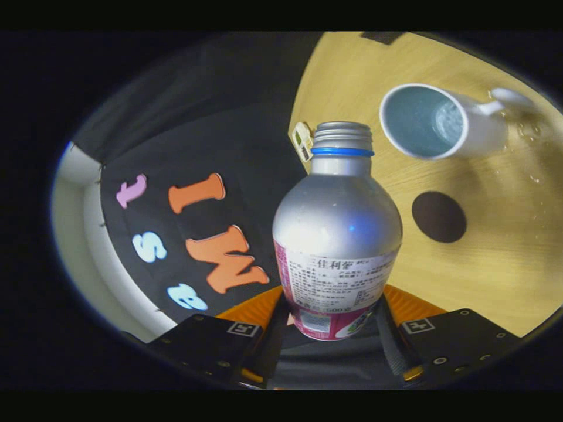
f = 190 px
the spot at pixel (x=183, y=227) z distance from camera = 26.3 in.
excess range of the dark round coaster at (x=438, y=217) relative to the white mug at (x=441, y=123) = 2.7 in.
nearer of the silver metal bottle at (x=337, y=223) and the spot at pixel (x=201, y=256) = The silver metal bottle at (x=337, y=223).
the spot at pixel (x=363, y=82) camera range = 6.8 in.
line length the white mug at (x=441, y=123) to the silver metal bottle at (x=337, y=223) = 4.8 in.
